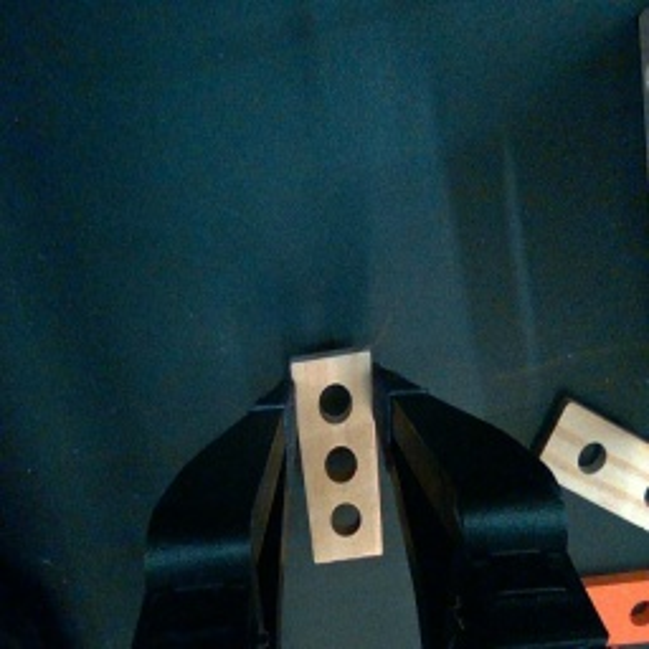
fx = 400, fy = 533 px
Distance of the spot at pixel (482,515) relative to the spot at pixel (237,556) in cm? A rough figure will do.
4
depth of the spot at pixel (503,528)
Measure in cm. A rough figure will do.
7
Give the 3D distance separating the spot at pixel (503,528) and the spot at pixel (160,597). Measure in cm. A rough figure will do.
6
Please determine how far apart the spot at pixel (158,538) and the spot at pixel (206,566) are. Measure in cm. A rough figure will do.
1
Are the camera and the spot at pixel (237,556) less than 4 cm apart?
no
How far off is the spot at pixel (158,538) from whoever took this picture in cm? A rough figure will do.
7
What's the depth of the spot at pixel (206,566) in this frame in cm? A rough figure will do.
7
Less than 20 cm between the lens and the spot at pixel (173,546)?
yes
